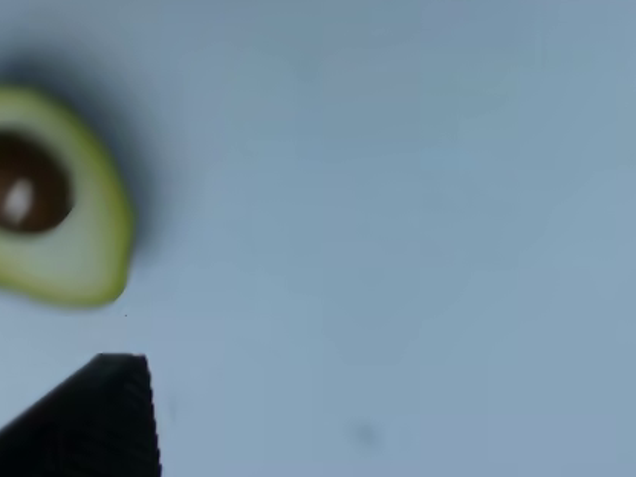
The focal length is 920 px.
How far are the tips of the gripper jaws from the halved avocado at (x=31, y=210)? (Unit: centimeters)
Around 23.5 centimeters, I'd say.
